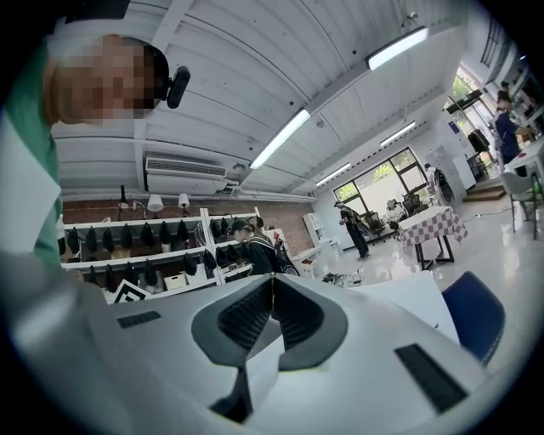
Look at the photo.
Q: How far from the camera would you say the surface at column 280, row 141 is? (Unit: m)
A: 1.75
Q: camera to the surface at column 325, row 273 distance pls
(Unit: m)
A: 3.37
Q: Range to the surface at column 189, row 107? (Unit: m)
A: 1.13
Q: Which is nearest the camera out of the surface at column 371, row 172 and the surface at column 158, row 240?
A: surface at column 158, row 240
Q: From where the camera is, is the surface at column 369, row 247 the more distant one compared to the surface at column 195, row 202?
A: yes
Q: Between the surface at column 371, row 172 and the surface at column 280, row 141, how far is it? (Unit: m)
A: 4.34
